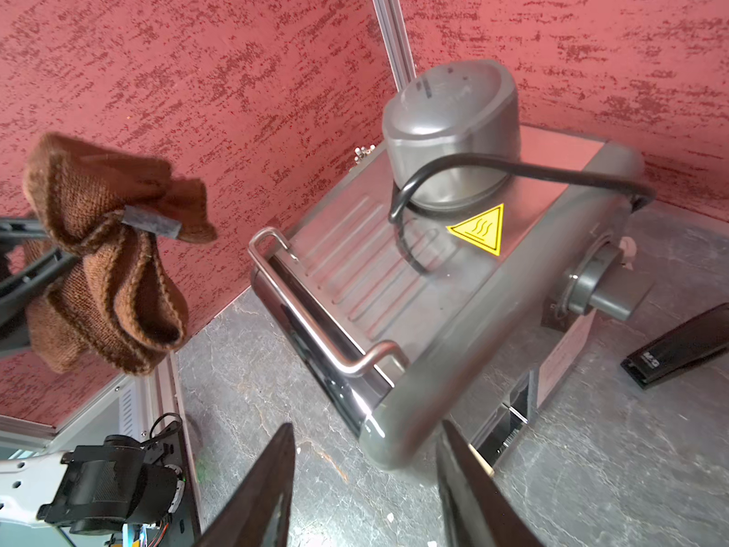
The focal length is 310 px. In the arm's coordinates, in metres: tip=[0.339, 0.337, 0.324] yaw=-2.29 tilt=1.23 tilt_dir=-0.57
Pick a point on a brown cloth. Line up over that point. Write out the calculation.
Brown cloth: pixel (112, 310)
Going straight down, the gripper lands at: (406, 475)
Gap right in the image ≈ -0.117 m
Gap up in the image ≈ 0.056 m
Image right, in the arm's axes = (cos(yaw), sin(yaw)) = (cos(-2.29), sin(-2.29)) = (-0.659, -0.752)
Image up, in the arm's axes = (-sin(yaw), cos(yaw)) = (0.752, -0.659)
Move = gap right * image right + gap up * image up = -0.117 * (-0.659, -0.752) + 0.056 * (0.752, -0.659) = (0.119, 0.051) m
New position = tip + move = (0.339, 0.337) + (0.119, 0.051) = (0.458, 0.388) m
Distance to move = sqrt(0.119^2 + 0.051^2) = 0.129 m
Lined up to begin with (within 0.02 m)? 0.129 >= 0.02, so no
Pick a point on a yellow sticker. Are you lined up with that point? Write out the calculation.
Yellow sticker: pixel (480, 230)
Going straight down, the gripper lands at: (406, 475)
Gap right in the image ≈ 0.055 m
Gap up in the image ≈ 0.099 m
Image right, in the arm's axes = (cos(yaw), sin(yaw)) = (cos(-2.29), sin(-2.29)) = (-0.659, -0.752)
Image up, in the arm's axes = (-sin(yaw), cos(yaw)) = (0.752, -0.659)
Move = gap right * image right + gap up * image up = 0.055 * (-0.659, -0.752) + 0.099 * (0.752, -0.659) = (0.038, -0.107) m
New position = tip + move = (0.339, 0.337) + (0.038, -0.107) = (0.377, 0.230) m
Distance to move = sqrt(0.038^2 + (-0.107)^2) = 0.114 m
Lined up (within 0.02 m)? 0.114 >= 0.02, so no
